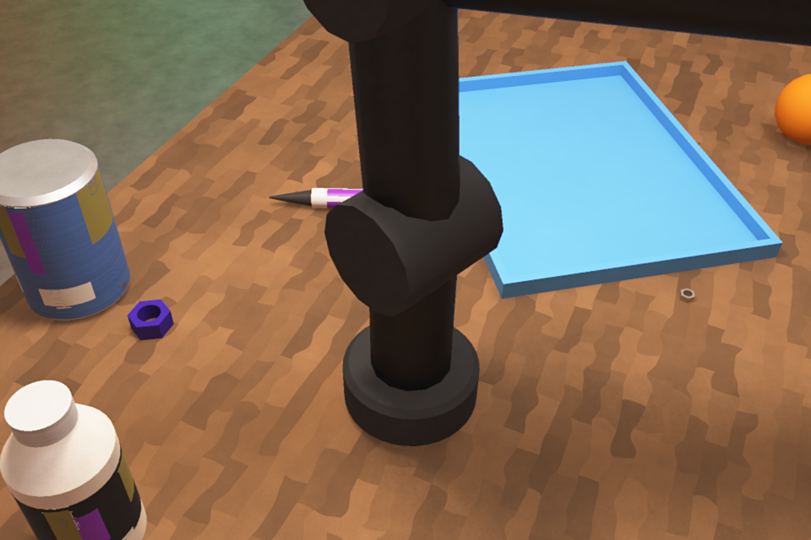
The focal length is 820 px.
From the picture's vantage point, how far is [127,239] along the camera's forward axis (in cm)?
65.3

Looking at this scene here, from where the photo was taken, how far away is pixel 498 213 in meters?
0.439

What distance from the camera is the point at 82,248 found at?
21.61 inches

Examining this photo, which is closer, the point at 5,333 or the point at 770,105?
the point at 5,333

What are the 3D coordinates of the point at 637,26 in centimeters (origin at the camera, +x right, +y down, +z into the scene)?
(10.0, -10.5, 35.3)

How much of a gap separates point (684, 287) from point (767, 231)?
9.0 cm

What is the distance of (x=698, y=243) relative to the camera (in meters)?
0.652

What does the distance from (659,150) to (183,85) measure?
5.171 ft

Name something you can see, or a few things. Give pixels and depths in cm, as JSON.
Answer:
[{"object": "tray", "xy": [598, 182], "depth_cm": 71.1}, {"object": "nut", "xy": [148, 313], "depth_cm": 58.4}]

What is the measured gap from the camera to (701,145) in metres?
0.761

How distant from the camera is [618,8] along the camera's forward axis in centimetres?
34.1

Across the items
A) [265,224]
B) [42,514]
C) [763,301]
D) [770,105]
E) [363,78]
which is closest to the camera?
[363,78]

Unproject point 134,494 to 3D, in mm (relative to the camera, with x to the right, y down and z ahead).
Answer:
(-147, 122, 447)

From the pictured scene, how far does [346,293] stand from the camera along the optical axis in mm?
610

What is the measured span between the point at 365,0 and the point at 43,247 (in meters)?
0.317

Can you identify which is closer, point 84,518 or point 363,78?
point 363,78

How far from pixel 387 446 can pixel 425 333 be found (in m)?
0.089

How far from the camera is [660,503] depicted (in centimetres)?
48.2
